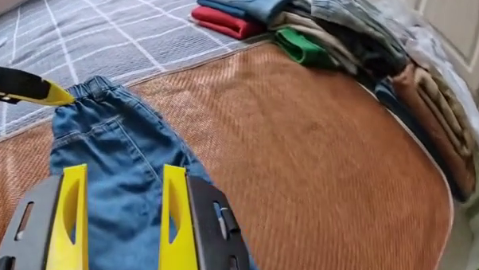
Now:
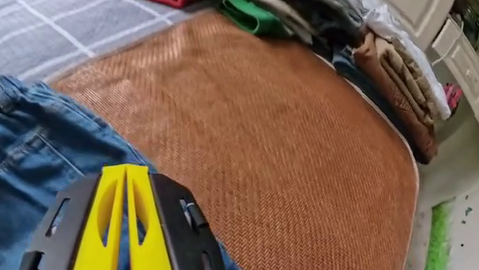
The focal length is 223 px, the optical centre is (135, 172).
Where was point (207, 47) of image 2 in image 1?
[257, 71]
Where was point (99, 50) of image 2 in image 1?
[169, 67]
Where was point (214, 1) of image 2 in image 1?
[271, 33]
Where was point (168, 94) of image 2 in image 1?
[217, 104]
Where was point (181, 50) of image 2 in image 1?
[234, 73]
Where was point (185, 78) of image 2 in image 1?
[233, 94]
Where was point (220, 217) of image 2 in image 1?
[237, 194]
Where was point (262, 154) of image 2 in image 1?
[286, 157]
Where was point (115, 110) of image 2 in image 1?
[174, 110]
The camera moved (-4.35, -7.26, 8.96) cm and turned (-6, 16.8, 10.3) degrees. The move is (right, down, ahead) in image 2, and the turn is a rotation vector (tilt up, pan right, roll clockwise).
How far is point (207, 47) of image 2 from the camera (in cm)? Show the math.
Match in image 1: (257, 71)
Lens distortion: too large to triangulate
Estimated depth: about 39.0 cm
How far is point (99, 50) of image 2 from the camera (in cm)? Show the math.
Match in image 1: (169, 67)
Lens distortion: too large to triangulate
Estimated depth: about 38.2 cm
